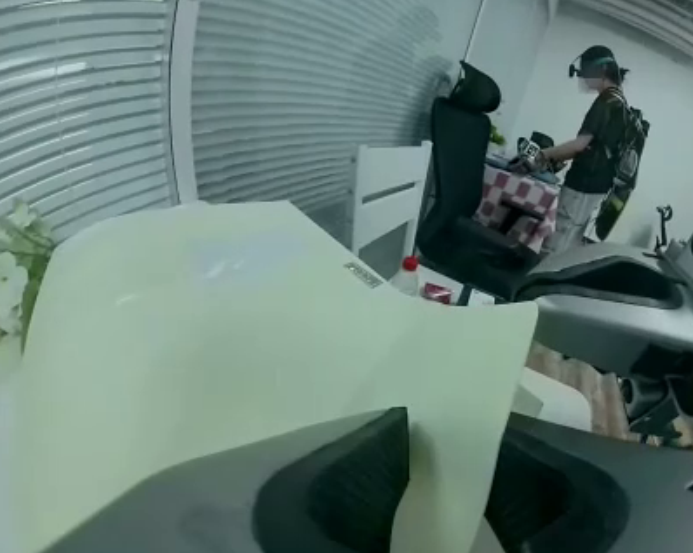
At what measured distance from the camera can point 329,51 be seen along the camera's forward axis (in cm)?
47.9

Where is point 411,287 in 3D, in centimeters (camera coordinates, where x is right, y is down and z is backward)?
(13.9, 2.5, -55.5)

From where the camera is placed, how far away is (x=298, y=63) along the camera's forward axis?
45.3 cm

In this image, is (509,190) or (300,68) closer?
(300,68)

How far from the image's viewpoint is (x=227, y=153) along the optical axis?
458mm

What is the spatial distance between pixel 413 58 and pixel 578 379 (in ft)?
6.130

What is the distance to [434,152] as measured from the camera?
88.0cm

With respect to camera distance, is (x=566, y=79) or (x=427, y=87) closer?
(x=427, y=87)

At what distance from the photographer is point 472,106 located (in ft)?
2.915

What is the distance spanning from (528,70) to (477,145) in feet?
6.599

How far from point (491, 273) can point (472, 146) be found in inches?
22.75

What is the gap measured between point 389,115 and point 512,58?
1554mm

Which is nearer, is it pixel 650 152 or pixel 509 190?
pixel 509 190

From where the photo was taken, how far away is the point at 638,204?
5.736 ft

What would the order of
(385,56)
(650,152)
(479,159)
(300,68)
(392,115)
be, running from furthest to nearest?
(650,152) → (479,159) → (392,115) → (385,56) → (300,68)

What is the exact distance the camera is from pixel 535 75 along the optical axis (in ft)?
6.445

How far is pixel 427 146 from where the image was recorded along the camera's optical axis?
2.368 ft

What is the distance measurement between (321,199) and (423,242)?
0.548 metres

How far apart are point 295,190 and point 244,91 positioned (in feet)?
0.832

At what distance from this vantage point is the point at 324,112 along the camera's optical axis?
1.880ft

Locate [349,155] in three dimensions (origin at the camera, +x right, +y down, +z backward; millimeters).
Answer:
(-5, -339, -718)

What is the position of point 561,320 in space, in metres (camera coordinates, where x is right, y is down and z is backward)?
(0.083, 0.018, -0.080)

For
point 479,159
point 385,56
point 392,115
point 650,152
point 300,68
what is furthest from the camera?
point 650,152
